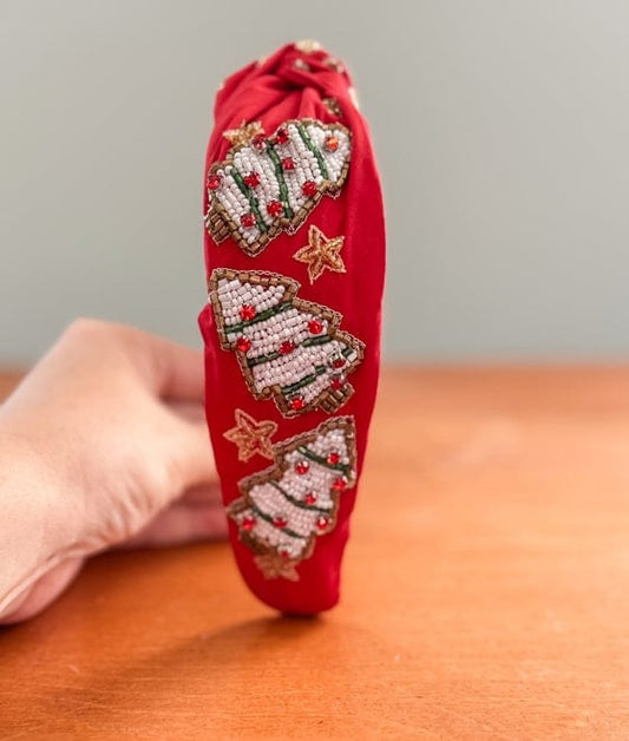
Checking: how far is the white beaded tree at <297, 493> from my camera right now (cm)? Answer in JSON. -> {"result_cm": 37.9}
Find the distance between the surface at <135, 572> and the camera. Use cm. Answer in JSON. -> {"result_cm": 44.1}
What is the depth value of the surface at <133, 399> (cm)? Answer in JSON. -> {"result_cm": 42.0}
